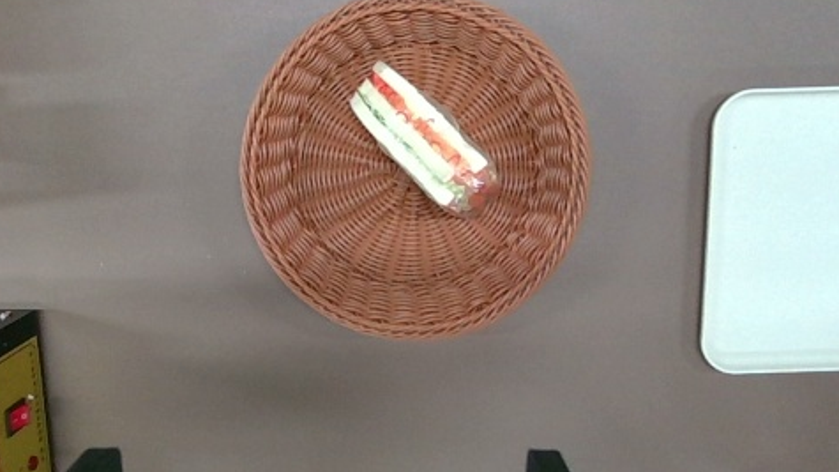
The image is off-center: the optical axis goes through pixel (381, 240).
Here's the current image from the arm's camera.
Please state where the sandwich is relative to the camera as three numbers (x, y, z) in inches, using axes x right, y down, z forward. 1.2, -3.1, 20.7
